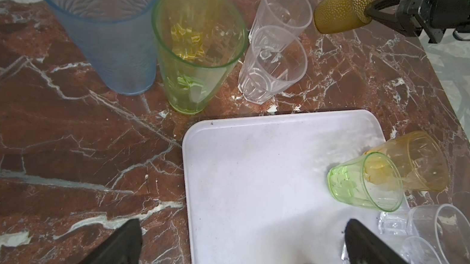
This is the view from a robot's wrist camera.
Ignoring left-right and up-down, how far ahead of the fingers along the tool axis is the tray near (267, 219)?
About 5.1 in
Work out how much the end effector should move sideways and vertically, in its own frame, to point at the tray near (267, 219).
Right 1.3 in, then down 6.2 in
